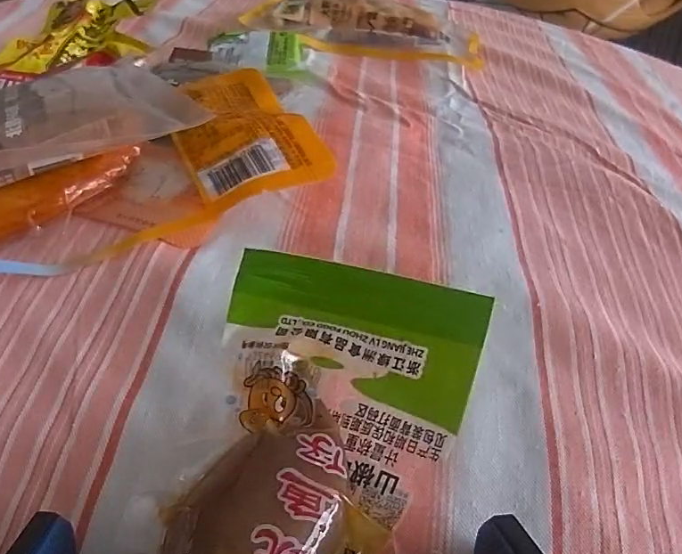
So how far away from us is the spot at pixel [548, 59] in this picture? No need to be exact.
approximately 36 centimetres
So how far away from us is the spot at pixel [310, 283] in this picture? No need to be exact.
approximately 13 centimetres
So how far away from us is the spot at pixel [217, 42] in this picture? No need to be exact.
approximately 29 centimetres
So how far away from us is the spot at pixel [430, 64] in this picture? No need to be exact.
approximately 31 centimetres
